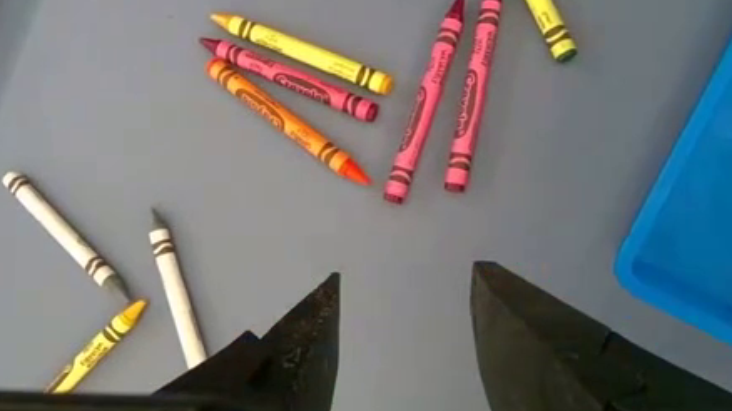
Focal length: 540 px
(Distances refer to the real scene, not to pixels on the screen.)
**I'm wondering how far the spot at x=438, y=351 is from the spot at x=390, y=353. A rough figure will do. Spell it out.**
two centimetres

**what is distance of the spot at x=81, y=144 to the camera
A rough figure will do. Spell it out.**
twenty-six centimetres

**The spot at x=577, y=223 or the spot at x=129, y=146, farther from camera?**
the spot at x=129, y=146

